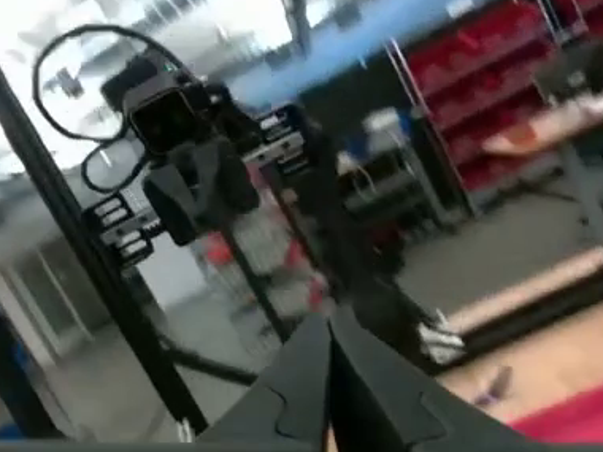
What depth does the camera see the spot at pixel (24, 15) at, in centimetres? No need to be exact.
Maybe 332 cm.
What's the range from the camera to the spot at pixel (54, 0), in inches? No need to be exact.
133 in, roughly.
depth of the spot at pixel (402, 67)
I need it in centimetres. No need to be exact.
About 405 cm from the camera.
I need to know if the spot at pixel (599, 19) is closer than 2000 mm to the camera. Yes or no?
no
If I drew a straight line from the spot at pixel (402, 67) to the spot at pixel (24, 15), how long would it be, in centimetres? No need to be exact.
Estimated: 269 cm.
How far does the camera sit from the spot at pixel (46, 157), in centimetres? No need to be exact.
67 cm.
